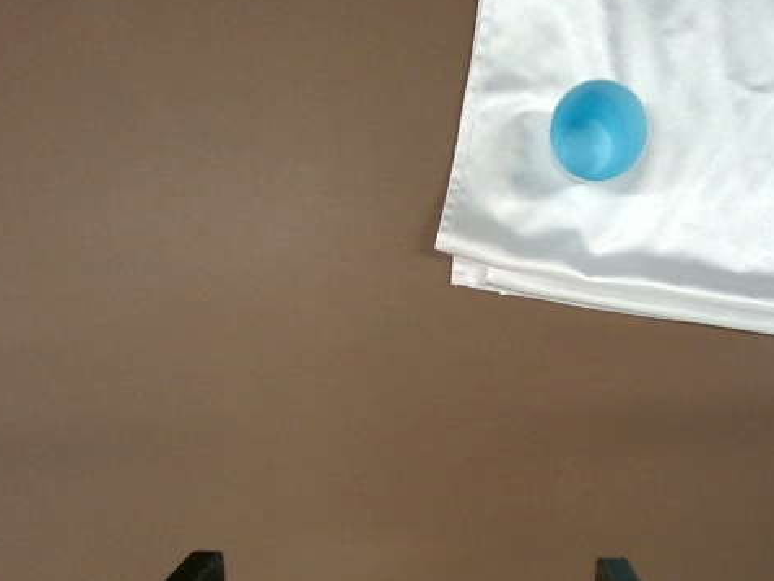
From the cloth at (737, 161) to the cup at (600, 131) it is 13.0 centimeters.
Side to side, the width of the cup at (600, 131) is about 7.9 centimeters.
The range from the camera to the cup at (600, 131) is 53.0 centimeters.
